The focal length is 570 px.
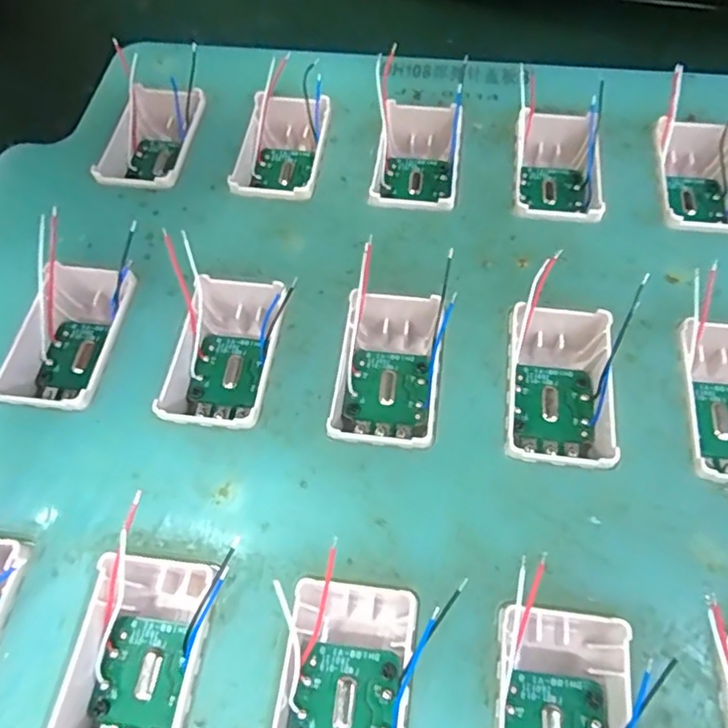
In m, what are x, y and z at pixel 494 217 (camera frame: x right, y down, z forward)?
(0.029, -0.032, 0.124)

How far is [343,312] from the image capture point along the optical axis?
0.12 metres

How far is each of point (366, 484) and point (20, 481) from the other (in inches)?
2.42

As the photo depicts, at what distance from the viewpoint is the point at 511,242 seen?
0.395 feet

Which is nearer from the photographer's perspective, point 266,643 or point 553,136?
point 266,643

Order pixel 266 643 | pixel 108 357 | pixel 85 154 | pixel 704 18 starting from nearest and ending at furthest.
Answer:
pixel 266 643 < pixel 108 357 < pixel 85 154 < pixel 704 18

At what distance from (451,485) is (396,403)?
0.02 m

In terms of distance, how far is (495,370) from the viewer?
10.7 cm

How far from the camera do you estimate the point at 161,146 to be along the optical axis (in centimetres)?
15.0

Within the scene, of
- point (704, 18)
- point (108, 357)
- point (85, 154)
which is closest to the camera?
point (108, 357)

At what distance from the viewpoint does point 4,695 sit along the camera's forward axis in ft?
0.28

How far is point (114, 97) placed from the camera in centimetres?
14.7

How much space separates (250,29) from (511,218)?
0.472 ft

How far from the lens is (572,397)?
11.1 cm

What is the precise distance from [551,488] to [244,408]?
0.06 m

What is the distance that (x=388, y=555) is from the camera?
9.2 cm

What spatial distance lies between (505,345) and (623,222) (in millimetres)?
42

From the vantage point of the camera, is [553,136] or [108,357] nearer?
[108,357]

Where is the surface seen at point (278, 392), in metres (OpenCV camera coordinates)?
(-0.016, 0.005, 0.107)

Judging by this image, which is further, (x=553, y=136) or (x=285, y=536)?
(x=553, y=136)

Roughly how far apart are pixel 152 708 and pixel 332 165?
0.11 metres

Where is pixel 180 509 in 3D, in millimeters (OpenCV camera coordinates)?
(-31, 25, 98)

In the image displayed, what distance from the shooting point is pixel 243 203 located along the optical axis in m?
0.13
